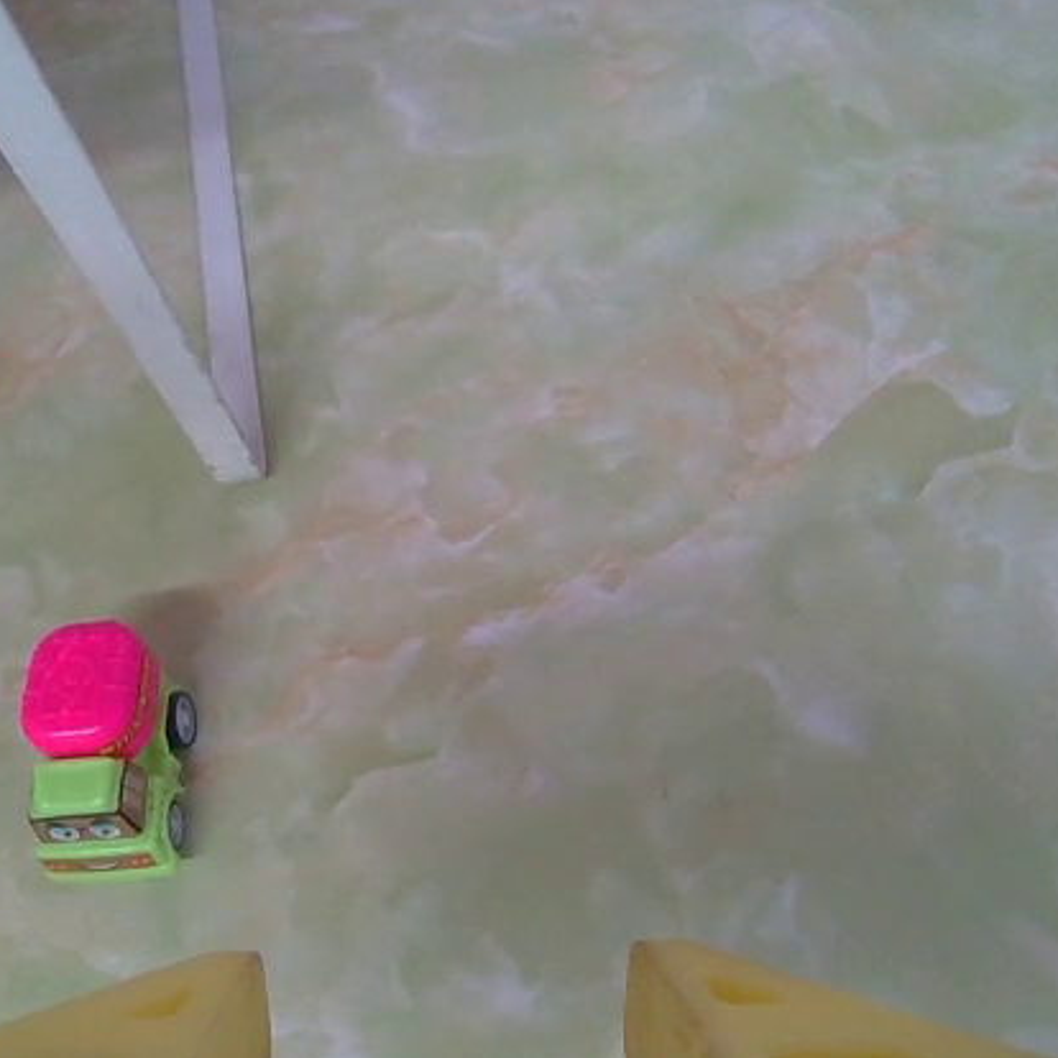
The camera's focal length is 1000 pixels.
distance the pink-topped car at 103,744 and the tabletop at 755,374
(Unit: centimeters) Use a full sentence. The pink-topped car at 103,744 and the tabletop at 755,374 sit about 18.0 cm from each other.
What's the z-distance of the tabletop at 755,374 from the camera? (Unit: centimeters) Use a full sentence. Measured from the camera, the tabletop at 755,374 is 25.3 cm away.
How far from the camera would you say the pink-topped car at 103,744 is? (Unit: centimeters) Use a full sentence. In camera coordinates, the pink-topped car at 103,744 has a depth of 20.1 cm.
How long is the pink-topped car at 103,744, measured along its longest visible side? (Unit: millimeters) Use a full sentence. The span of the pink-topped car at 103,744 along its longest direction is 54 mm.
